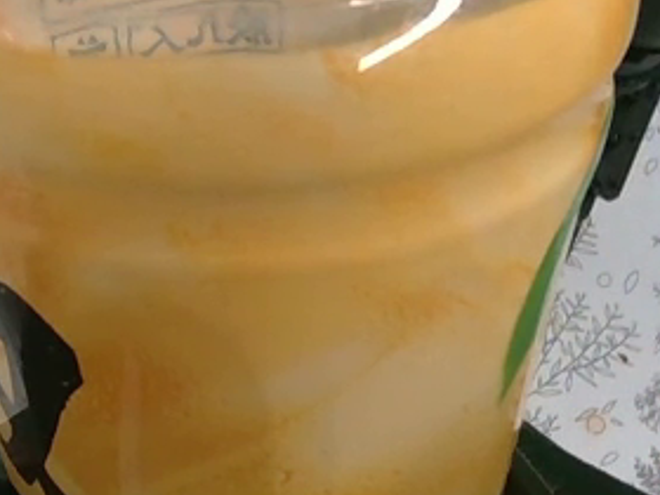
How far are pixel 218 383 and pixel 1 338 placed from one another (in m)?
0.02

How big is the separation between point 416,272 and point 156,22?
28 millimetres

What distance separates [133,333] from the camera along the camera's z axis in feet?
0.25

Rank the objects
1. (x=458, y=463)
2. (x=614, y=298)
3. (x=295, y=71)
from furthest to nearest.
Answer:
(x=614, y=298) → (x=458, y=463) → (x=295, y=71)

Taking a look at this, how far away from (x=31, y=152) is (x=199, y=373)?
0.90 inches

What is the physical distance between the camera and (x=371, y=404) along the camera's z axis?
0.08 metres

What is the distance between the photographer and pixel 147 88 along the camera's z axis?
2.59 inches

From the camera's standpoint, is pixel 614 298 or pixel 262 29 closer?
pixel 262 29

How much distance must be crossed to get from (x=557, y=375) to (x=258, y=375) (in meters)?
0.33

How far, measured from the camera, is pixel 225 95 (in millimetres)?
66

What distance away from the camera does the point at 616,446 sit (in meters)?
0.38

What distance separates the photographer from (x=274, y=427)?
0.265ft

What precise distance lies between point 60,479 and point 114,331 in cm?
2.3

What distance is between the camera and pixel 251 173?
6.8 cm

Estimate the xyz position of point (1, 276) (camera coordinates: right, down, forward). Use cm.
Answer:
(-2.8, 0.2, 7.6)

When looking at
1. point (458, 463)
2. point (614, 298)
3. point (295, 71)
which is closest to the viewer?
point (295, 71)

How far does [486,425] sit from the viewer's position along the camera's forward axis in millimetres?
94

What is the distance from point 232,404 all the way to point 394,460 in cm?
1.8

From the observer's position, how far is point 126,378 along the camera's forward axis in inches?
3.08

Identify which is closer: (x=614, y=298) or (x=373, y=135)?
(x=373, y=135)

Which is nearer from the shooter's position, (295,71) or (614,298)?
(295,71)

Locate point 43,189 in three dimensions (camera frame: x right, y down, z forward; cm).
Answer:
(-2.2, -0.4, 7.0)

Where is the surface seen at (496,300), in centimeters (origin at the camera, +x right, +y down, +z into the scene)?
(1.5, 0.5, 8.3)
